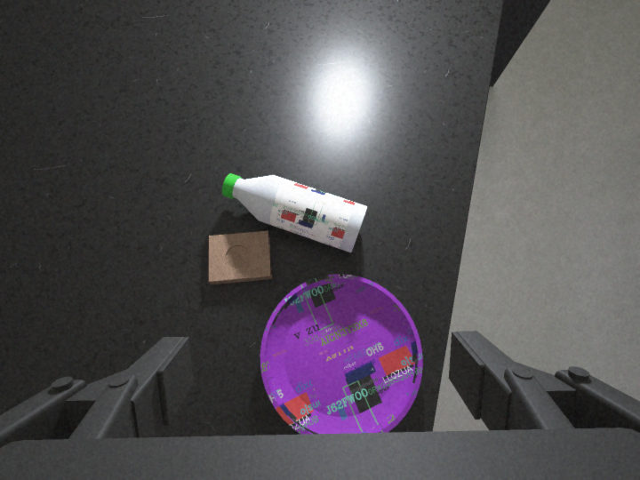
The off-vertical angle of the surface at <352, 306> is 90 degrees.
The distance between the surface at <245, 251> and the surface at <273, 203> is 7.3 centimetres.
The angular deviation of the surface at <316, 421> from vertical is 57 degrees.
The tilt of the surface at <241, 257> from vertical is 90 degrees.
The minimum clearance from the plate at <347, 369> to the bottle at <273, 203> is 2.7 centimetres.
